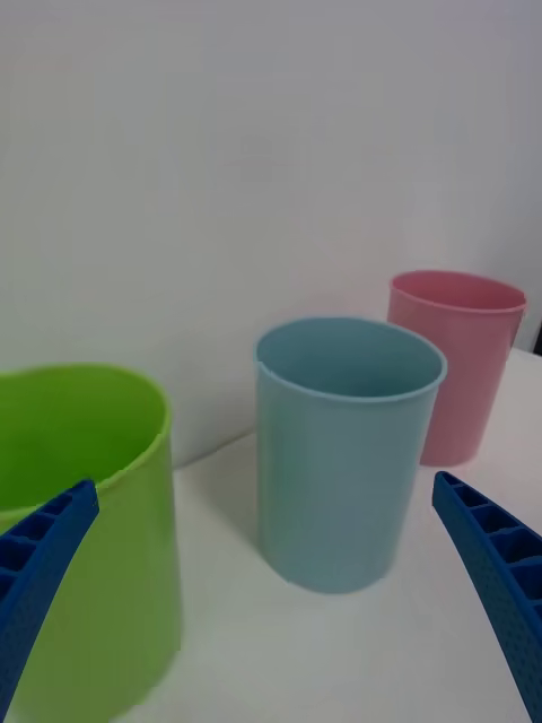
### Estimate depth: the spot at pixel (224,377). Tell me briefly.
From the viewpoint of this photo, the spot at pixel (224,377) is 580 mm away.

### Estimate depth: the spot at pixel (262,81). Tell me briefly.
From the viewpoint of this photo, the spot at pixel (262,81) is 463 mm away.

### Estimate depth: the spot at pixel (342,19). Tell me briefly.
From the viewpoint of this photo, the spot at pixel (342,19) is 499 mm away.

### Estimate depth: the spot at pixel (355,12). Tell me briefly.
From the viewpoint of this photo, the spot at pixel (355,12) is 507 mm away.

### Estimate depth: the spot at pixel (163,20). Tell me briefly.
From the viewpoint of this photo, the spot at pixel (163,20) is 382 mm away.

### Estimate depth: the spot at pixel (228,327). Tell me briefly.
From the viewpoint of this photo, the spot at pixel (228,327) is 554 mm away.

